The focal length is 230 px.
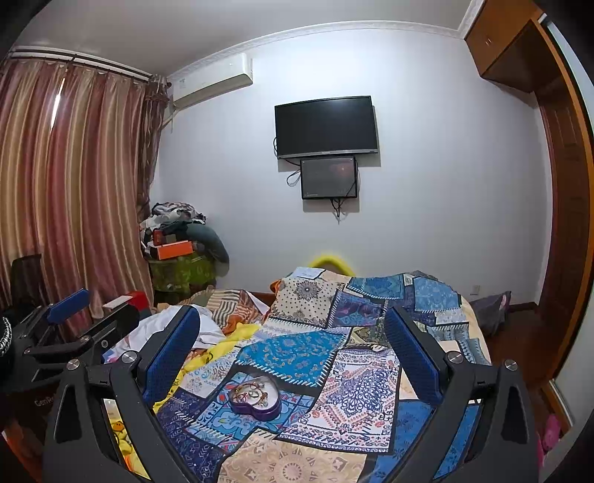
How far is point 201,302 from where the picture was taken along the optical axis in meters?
1.26

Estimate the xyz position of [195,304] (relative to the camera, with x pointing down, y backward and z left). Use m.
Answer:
(0.315, -1.136, 0.504)

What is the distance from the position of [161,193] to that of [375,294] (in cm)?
222.5

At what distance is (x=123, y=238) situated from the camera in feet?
5.12

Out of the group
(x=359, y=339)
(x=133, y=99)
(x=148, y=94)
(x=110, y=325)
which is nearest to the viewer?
(x=110, y=325)

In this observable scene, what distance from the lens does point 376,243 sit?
1.60m

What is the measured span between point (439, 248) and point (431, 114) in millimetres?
1020

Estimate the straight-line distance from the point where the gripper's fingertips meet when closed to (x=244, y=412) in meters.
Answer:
0.36

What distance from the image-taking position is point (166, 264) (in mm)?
1621

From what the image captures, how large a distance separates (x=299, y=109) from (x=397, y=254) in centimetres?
130.2

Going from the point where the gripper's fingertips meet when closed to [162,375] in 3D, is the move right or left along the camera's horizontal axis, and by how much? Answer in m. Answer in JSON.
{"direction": "left", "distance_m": 0.054}

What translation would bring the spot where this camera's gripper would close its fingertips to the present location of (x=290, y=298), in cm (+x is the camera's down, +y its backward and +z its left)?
(16.7, -74.0, -0.4)

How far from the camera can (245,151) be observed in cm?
176.0

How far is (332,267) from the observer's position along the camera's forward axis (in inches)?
67.73

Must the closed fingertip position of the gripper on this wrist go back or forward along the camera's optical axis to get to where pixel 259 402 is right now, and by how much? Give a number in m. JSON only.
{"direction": "forward", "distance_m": 0.227}

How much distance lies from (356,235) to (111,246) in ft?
6.38

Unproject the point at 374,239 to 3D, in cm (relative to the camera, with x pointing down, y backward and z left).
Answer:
(-4.4, -159.8, -61.6)

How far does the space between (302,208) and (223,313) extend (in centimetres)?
96.2

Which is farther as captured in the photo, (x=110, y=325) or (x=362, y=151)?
(x=362, y=151)

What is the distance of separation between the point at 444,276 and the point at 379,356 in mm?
1416

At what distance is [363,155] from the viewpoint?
58.86 inches

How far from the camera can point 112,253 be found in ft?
4.79

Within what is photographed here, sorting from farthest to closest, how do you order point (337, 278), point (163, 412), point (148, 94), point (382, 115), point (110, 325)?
point (148, 94) > point (382, 115) > point (337, 278) > point (163, 412) > point (110, 325)

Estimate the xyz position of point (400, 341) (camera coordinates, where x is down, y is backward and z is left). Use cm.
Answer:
(4.4, -9.1, -5.1)

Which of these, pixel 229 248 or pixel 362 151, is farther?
pixel 229 248

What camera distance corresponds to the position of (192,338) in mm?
107

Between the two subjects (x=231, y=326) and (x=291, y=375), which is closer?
(x=291, y=375)
